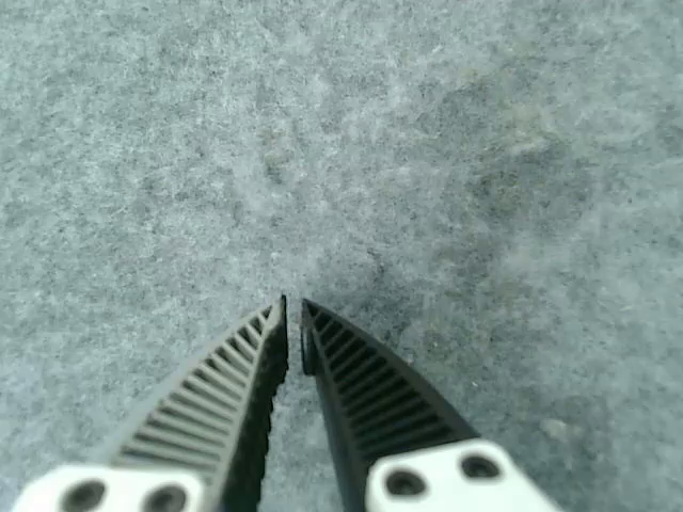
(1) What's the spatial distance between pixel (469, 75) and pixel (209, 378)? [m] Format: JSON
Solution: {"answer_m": 0.153}
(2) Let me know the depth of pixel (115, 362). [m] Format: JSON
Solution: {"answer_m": 0.182}
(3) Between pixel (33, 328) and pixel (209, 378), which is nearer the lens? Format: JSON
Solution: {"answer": "pixel (209, 378)"}
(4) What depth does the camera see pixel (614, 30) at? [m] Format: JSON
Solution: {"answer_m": 0.191}
